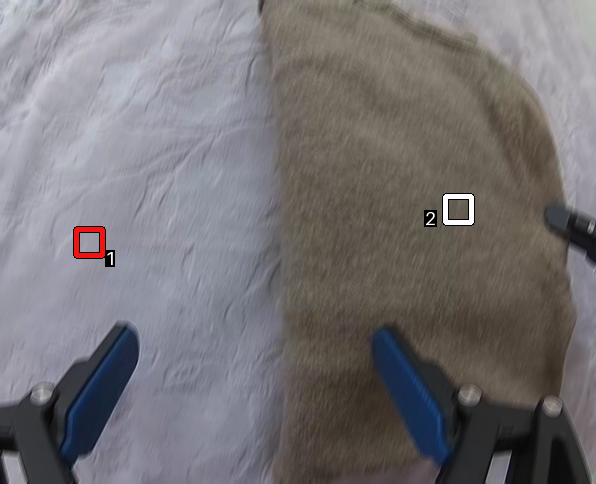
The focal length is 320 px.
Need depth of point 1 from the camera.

It's roughly 16.4 cm from the lens.

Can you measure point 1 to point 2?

The distance is about 21.6 cm.

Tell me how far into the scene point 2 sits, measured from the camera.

16.9 cm or so.

